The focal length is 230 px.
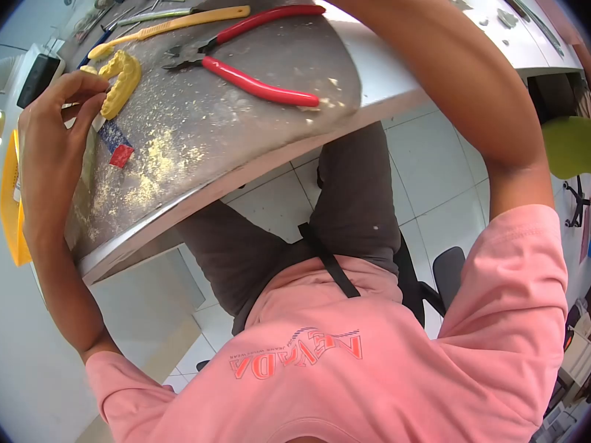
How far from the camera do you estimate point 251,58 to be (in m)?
0.13

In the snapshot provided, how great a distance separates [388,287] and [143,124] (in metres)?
0.44

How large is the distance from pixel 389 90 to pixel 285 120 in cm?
7.6

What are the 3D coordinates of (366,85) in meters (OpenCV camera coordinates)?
(0.049, -0.092, 0.129)

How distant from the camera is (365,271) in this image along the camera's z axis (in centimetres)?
39.9

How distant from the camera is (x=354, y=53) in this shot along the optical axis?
12.5 cm

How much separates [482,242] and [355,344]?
0.18m

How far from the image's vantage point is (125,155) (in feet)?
0.45

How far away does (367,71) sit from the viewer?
12.7 cm

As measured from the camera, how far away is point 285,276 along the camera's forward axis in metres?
0.41

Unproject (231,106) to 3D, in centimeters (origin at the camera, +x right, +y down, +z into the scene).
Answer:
(-4.2, -7.7, 13.3)

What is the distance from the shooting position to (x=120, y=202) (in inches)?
5.76

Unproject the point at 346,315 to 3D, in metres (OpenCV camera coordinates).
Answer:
(0.071, 0.128, 0.286)

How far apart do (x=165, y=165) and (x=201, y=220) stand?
1.091 feet

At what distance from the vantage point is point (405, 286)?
53.5 cm

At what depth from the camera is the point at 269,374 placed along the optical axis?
0.763ft
